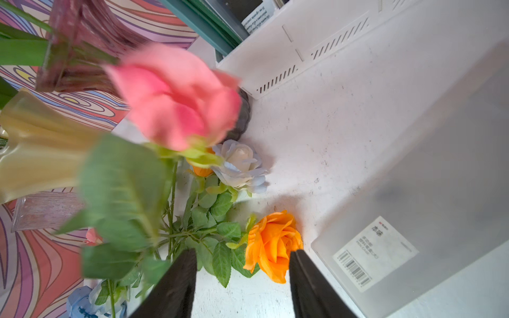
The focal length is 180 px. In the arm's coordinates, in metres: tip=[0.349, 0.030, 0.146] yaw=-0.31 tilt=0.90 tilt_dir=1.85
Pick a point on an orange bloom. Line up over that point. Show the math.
Orange bloom: pixel (274, 239)
Spot straight below the gripper: (316, 231)
Offset right in the picture ≈ -0.030 m
Offset up in the picture ≈ -0.005 m
Picture right, in the arm's axes = (cos(yaw), sin(yaw)) = (cos(-0.31), sin(-0.31)) = (0.952, -0.305)
Picture up, in the arm's axes = (-sin(yaw), cos(yaw)) = (0.305, 0.952)
Move = offset right × picture right + offset up × picture up = -0.030 × (0.952, -0.305) + (-0.005) × (0.305, 0.952) = (-0.030, 0.004) m
Goal = tip + move = (0.349, 0.030) + (-0.030, 0.004) = (0.319, 0.034) m
Length of the move = √((-0.030)² + 0.004²) = 0.030 m
Lined up before the move (within 0.02 m)? 0.030 ≥ 0.02, so no
